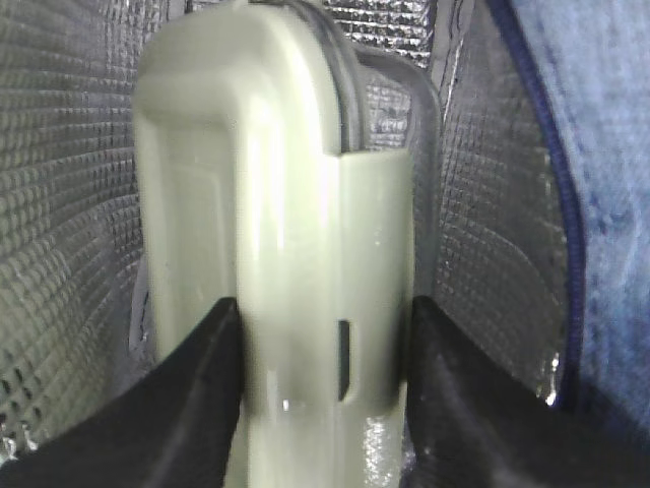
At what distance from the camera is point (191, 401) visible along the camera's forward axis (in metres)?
0.076

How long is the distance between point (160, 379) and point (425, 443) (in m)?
0.052

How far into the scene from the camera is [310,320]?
0.098 metres

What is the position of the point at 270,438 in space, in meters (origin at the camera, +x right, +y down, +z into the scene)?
(-0.012, 0.045, 0.105)

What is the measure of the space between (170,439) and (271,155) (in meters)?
0.051

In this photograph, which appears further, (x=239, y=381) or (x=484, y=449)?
(x=239, y=381)

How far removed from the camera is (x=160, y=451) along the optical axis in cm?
6.2

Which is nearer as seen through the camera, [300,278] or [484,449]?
[484,449]

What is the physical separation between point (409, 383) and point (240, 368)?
36mm

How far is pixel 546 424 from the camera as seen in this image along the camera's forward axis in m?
0.070

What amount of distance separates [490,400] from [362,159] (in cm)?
4.6

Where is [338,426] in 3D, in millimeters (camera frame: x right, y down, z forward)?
(2, 41, 102)

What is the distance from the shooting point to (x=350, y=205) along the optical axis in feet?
0.306

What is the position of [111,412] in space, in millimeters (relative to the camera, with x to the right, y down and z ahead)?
(-31, 27, 73)

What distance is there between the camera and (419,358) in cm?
9.8

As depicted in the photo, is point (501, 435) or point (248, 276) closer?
point (501, 435)

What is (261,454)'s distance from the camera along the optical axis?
10.7 cm

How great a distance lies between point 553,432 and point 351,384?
0.141ft

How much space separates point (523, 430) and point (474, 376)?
15mm

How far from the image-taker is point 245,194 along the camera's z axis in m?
0.098

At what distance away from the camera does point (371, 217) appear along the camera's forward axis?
0.095 metres
